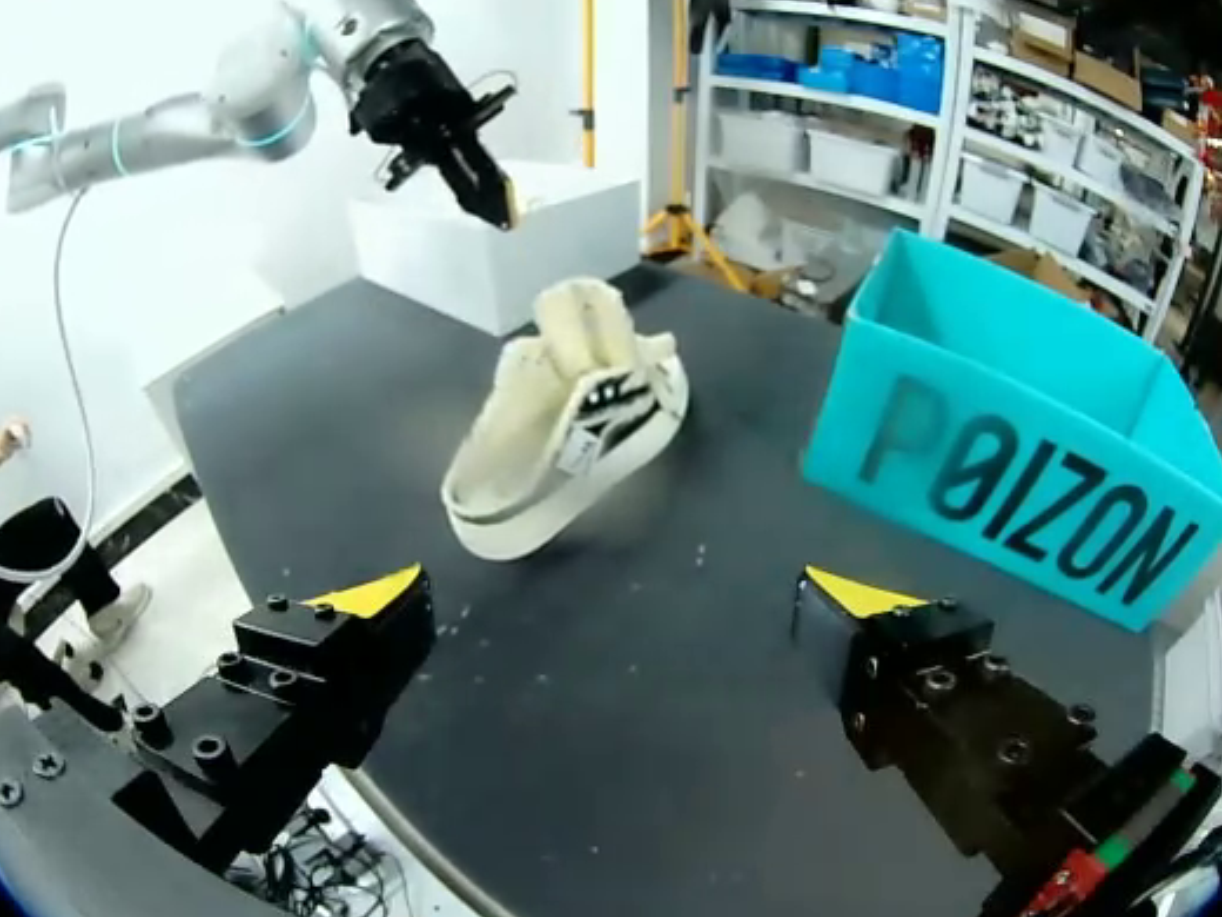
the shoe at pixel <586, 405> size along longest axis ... 20.5 cm
